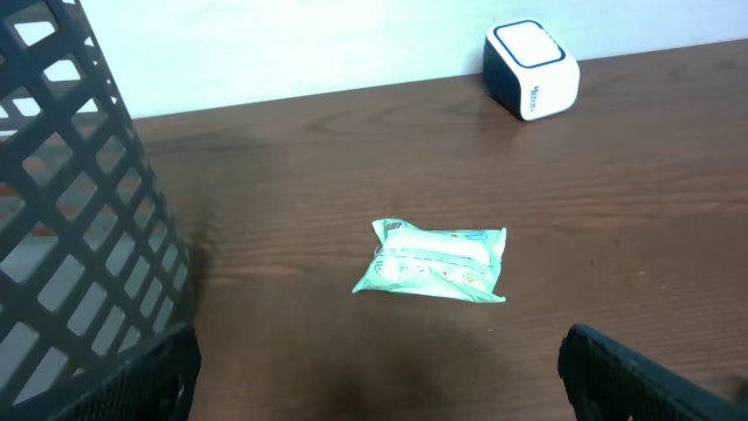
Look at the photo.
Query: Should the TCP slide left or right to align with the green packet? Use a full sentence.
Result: To line up with the green packet, the gripper must shift right.
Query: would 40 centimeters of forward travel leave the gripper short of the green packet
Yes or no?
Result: No
